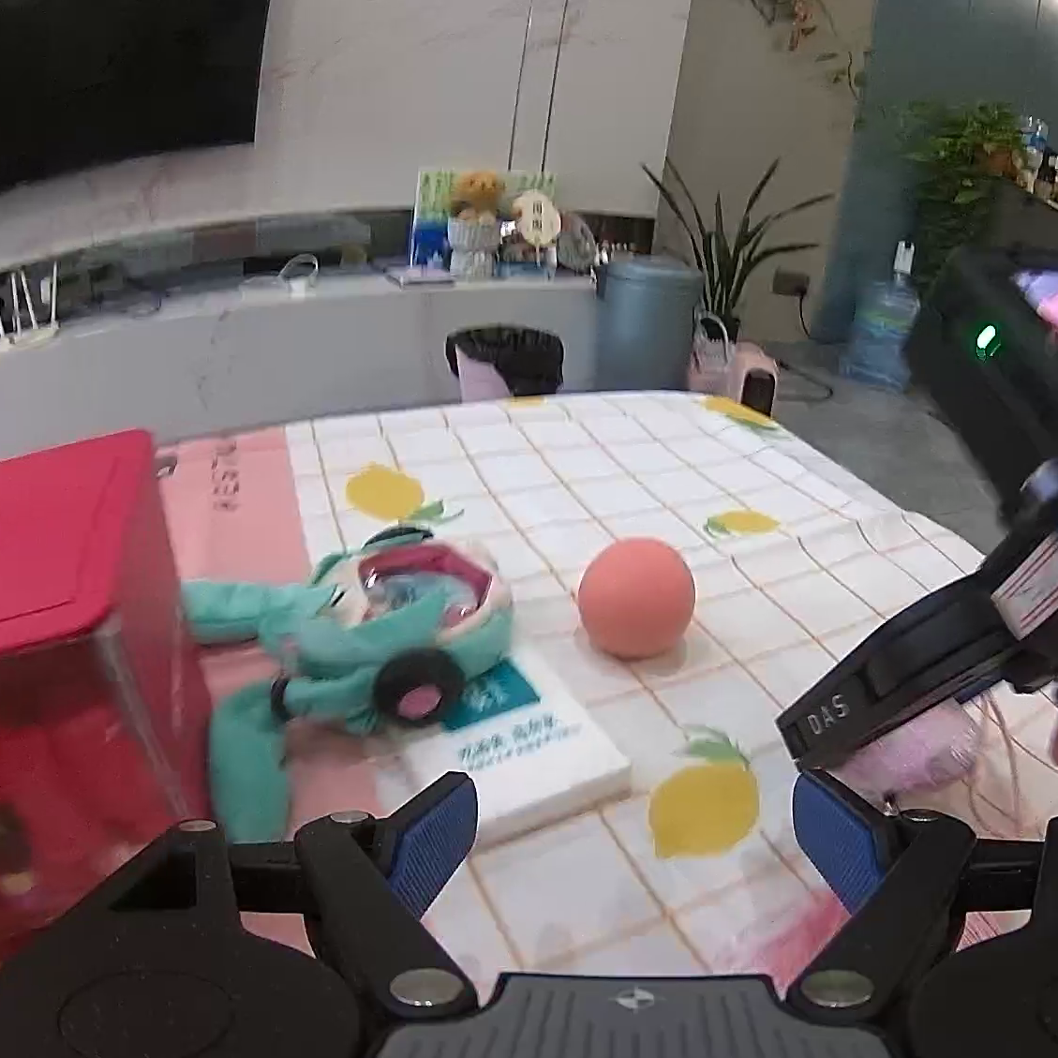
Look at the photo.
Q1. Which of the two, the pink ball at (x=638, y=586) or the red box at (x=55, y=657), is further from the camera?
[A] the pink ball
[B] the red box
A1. A

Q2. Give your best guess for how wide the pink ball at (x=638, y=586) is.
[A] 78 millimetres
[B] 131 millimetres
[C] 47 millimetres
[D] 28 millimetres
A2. C

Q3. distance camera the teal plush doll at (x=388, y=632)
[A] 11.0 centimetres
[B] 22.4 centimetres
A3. B

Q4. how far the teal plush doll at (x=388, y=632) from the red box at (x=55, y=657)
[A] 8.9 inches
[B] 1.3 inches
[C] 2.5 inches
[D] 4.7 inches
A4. D

